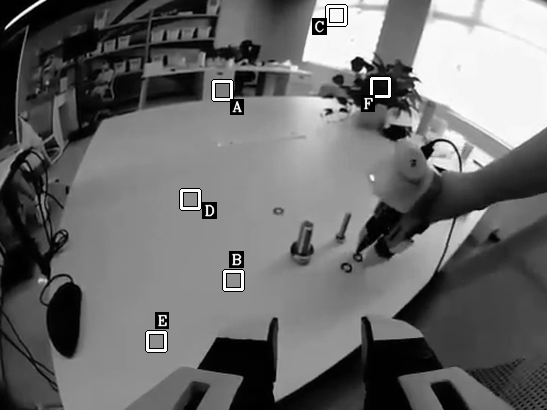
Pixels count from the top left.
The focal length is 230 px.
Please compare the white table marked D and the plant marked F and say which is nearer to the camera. white table
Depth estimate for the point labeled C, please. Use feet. 9.9
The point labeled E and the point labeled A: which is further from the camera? point labeled A
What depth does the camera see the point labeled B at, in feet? 1.0
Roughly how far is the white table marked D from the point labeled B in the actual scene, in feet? 0.7
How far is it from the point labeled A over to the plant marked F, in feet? 8.0
